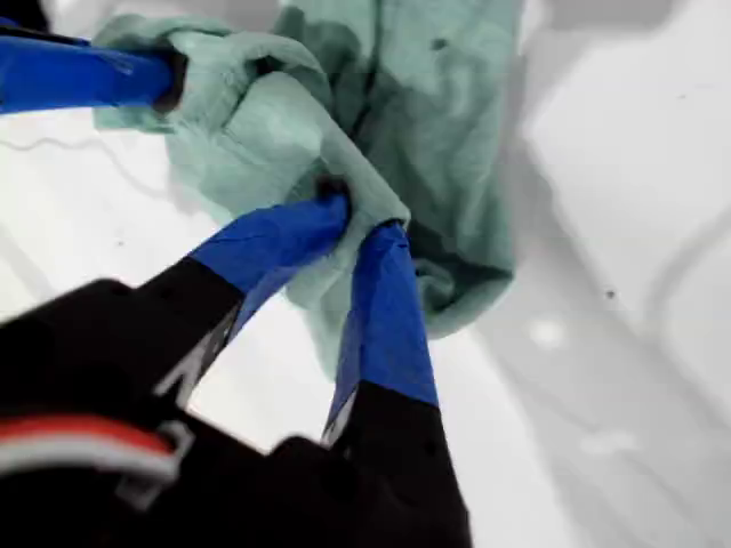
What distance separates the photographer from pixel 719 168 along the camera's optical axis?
0.18m

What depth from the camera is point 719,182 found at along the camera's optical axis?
0.603 ft

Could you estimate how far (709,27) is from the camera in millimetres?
174

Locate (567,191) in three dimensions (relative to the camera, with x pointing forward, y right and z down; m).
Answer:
(0.211, 0.077, -0.031)

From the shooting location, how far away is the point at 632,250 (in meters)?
0.20

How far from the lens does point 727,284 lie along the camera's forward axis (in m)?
0.19

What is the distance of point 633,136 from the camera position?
7.62 inches

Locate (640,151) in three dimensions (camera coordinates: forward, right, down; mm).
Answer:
(194, 95, -42)

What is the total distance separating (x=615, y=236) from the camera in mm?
206

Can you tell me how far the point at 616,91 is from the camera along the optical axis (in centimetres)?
19.3

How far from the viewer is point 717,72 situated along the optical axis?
0.18 metres

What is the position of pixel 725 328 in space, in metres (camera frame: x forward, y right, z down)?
(0.195, 0.125, 0.019)
